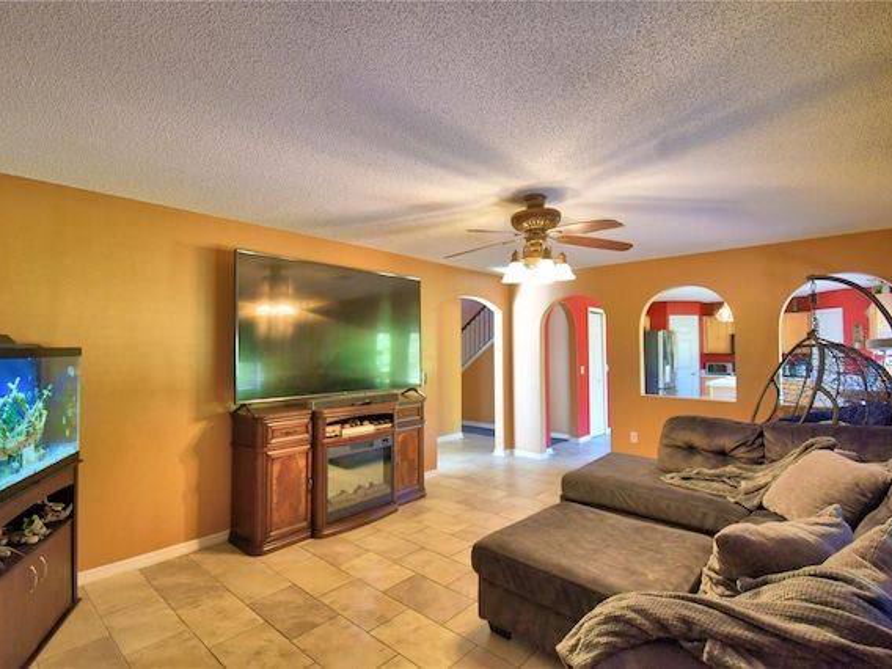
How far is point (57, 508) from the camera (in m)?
2.465
